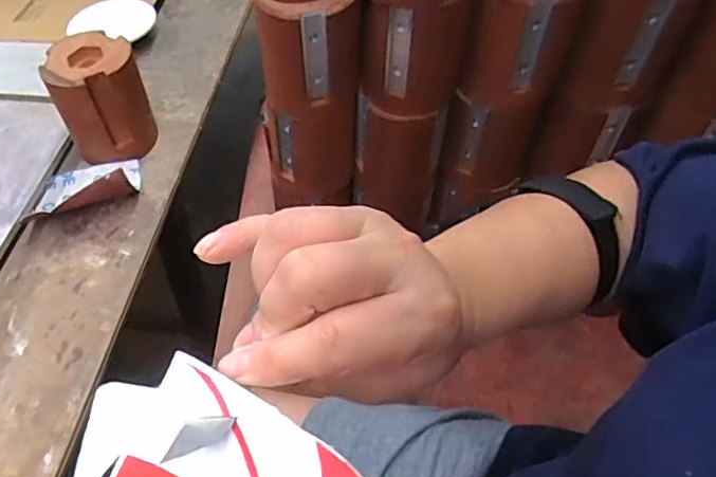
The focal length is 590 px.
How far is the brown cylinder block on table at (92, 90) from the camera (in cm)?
53.9
